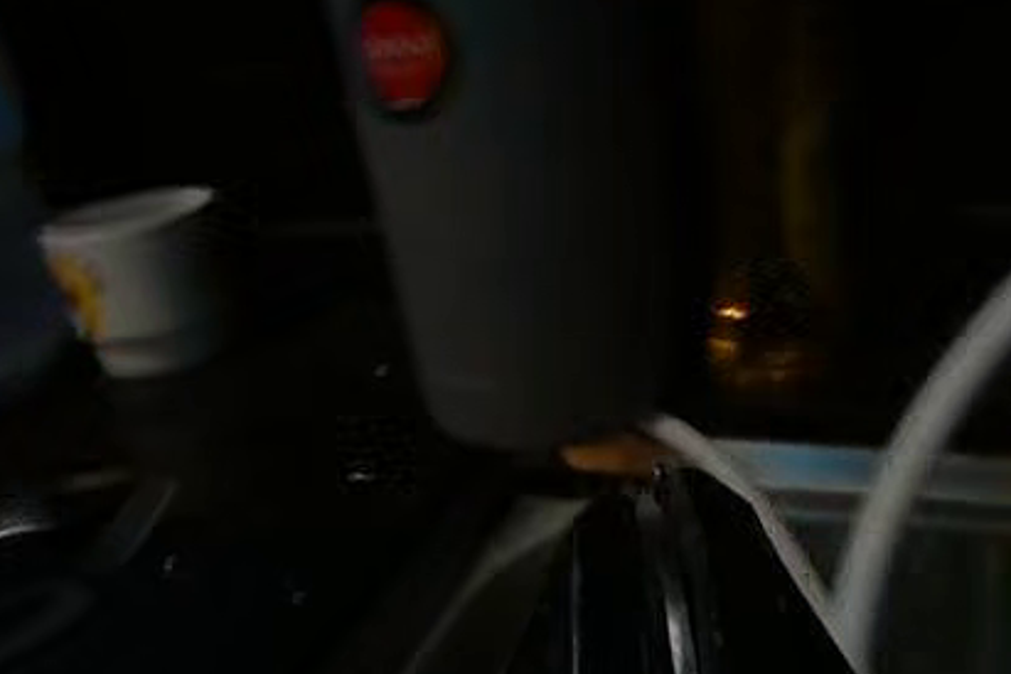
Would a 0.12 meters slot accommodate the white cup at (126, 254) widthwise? yes
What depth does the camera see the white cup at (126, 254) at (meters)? 0.494
